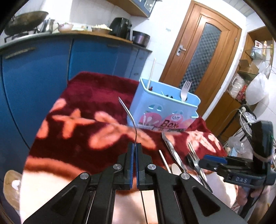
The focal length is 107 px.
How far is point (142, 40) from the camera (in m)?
1.099
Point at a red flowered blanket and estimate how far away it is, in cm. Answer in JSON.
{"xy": [89, 96], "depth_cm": 29.3}
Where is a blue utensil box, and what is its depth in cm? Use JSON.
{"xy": [165, 110], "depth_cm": 22.5}
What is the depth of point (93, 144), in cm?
18.1
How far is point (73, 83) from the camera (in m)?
0.320
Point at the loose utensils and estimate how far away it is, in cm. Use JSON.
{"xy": [177, 158], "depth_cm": 20.9}
